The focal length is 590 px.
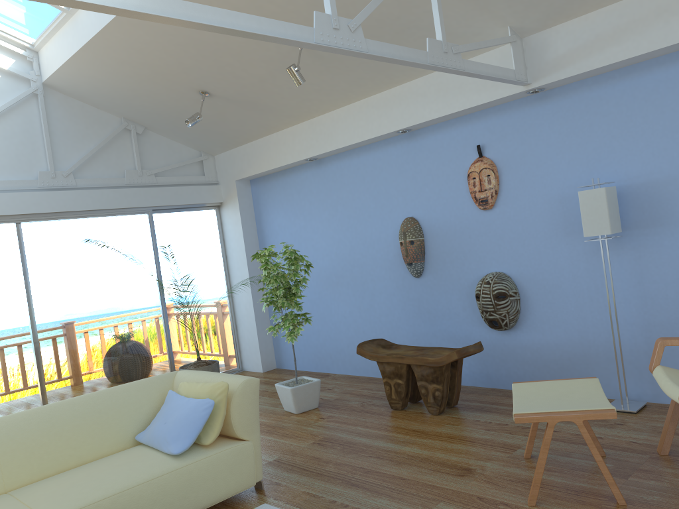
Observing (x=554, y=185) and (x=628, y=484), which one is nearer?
(x=628, y=484)

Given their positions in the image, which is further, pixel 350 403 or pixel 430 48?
pixel 350 403

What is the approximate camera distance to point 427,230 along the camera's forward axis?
5.05 meters

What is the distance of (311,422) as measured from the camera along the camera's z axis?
14.8ft

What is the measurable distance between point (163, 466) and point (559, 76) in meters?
3.37

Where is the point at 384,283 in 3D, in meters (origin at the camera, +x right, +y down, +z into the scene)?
(0.42, 0.27, 5.47)

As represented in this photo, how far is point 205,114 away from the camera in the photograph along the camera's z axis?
5.84m

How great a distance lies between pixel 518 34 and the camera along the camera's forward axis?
4.00 m

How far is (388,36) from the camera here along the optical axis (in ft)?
13.8

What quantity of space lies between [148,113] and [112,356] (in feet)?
8.16

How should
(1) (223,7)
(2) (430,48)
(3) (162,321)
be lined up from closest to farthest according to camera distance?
(2) (430,48), (1) (223,7), (3) (162,321)

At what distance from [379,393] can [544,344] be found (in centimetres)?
147

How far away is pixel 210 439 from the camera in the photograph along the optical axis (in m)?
3.12

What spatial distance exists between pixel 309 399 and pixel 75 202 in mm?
2994

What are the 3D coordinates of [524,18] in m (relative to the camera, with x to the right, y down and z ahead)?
(1.20, -1.54, 3.84)

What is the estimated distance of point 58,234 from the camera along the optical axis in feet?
18.5

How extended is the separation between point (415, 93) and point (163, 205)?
3.07 metres

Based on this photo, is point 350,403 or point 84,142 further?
point 84,142

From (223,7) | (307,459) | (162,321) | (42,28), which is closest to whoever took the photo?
(307,459)

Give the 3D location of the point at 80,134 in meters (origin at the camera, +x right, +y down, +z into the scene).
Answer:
(-2.59, -1.20, 5.89)

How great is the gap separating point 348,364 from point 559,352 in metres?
2.26

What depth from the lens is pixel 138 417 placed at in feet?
11.4

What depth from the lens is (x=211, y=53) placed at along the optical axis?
4.73m
